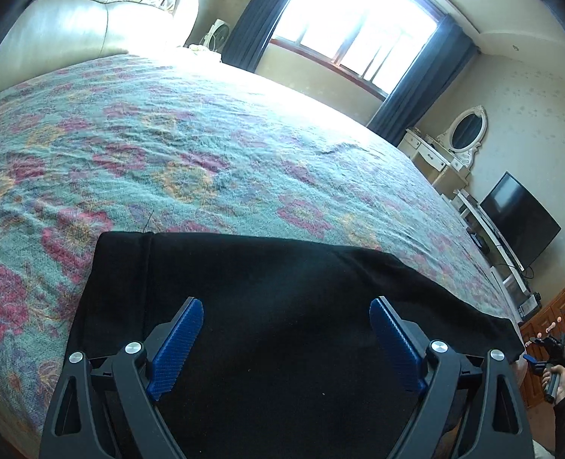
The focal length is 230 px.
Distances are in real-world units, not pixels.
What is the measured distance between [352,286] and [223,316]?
10.6 cm

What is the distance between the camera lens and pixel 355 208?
389 millimetres

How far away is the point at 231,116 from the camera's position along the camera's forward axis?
0.453 metres

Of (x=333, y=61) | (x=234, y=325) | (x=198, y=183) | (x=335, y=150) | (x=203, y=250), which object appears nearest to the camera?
(x=234, y=325)

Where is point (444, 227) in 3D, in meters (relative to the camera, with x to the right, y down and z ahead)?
(0.555, -0.010, 0.649)

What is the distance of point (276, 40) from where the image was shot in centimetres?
218.4

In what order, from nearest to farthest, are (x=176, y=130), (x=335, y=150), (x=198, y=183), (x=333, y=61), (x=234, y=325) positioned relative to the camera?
(x=234, y=325), (x=198, y=183), (x=176, y=130), (x=335, y=150), (x=333, y=61)

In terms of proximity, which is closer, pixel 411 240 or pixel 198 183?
pixel 198 183

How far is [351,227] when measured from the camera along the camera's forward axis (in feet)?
1.068

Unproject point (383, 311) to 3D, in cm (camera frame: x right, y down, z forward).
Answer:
(4.6, 3.7, 9.4)

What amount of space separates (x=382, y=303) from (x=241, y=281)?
9.0cm

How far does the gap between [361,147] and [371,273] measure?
76.5cm

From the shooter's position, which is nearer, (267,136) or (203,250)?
(203,250)

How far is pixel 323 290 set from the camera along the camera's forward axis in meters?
0.163

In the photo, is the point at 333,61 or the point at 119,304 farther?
the point at 333,61

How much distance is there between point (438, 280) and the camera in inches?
13.98

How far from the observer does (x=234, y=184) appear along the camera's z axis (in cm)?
27.7

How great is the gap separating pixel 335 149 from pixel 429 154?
2334mm

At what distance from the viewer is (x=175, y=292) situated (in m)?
0.126

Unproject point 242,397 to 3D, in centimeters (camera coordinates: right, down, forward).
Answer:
(-2.2, 9.0, 9.8)

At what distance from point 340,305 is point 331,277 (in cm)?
2.3

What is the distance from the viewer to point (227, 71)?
0.948m

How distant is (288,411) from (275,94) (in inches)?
41.11
